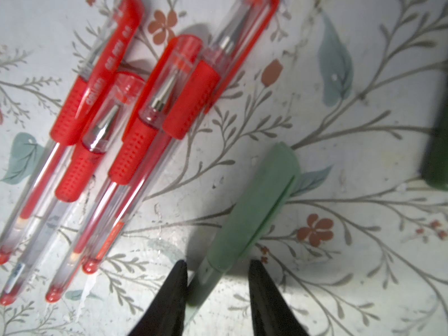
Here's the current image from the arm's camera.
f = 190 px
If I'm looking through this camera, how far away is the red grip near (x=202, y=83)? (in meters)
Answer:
Its depth is about 0.072 meters.
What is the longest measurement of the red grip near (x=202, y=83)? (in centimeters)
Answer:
Looks like 2.9 centimeters.
